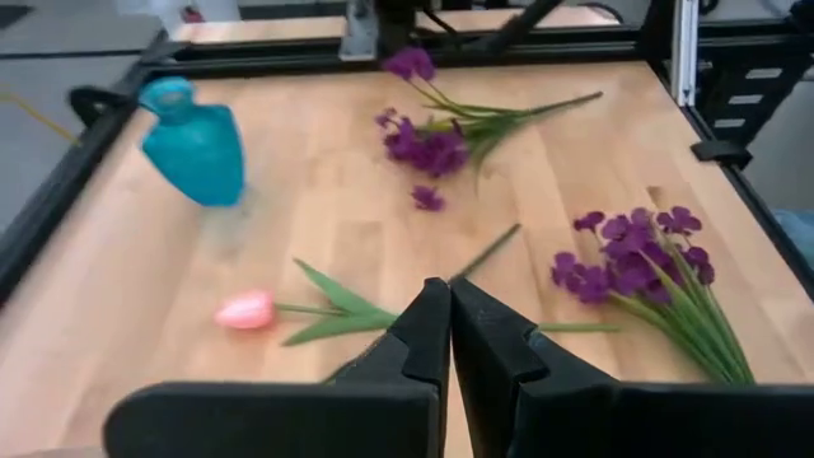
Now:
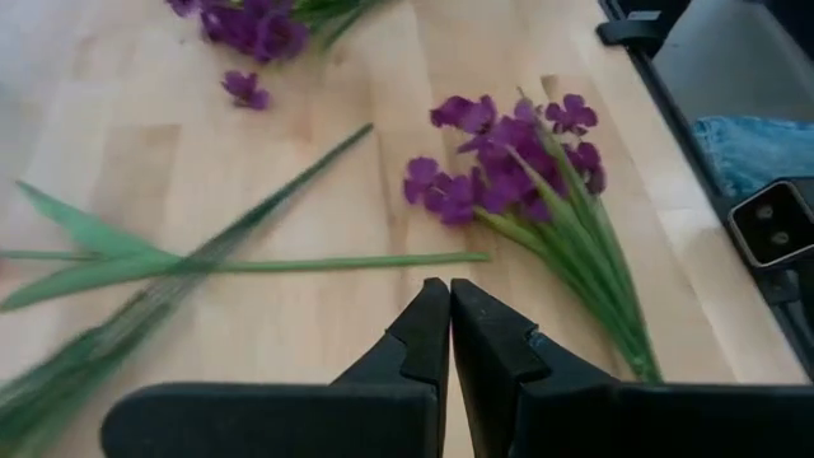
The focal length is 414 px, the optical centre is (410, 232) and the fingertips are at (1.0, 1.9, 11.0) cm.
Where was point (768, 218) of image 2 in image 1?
out of view
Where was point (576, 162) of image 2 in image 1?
[689, 259]
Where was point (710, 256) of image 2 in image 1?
[811, 338]
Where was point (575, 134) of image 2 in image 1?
[682, 235]
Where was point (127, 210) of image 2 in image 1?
[353, 281]
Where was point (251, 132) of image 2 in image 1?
[431, 229]
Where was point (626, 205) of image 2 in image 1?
[731, 293]
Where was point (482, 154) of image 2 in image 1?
[614, 252]
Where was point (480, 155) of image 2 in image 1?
[612, 253]
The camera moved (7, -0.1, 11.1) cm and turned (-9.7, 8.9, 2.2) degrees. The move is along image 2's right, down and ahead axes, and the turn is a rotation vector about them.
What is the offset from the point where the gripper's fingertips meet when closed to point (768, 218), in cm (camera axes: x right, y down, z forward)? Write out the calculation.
Match in image 1: out of view, so can't triangulate
Estimated depth: about 25.3 cm
Right of the camera: about 22.3 cm
Down from the camera: about -0.9 cm
From the fingertips = (right, down, depth) - fingertips = (22.3, -0.9, 25.3) - (1.0, 1.9, 11.0) = (21.3, -2.8, 14.3) cm
Is that point where the fingertips would close? no
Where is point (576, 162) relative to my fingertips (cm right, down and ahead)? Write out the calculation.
Match in image 1: (689, 259)
Lens distortion: small, but the shift is too small to rely on once the turn is undone
Estimated depth: about 24.2 cm
Right of the camera = (x - centre x) * depth / focal length = (576 - 410) * 24.2 / 414 = 9.7 cm
Down from the camera = (y - centre y) * depth / focal length = (162 - 232) * 24.2 / 414 = -4.1 cm
From the fingertips = (right, down, depth) - fingertips = (9.7, -4.1, 24.2) - (1.0, 1.9, 11.0) = (8.7, -6.0, 13.2) cm
Is that point where the fingertips would close? no
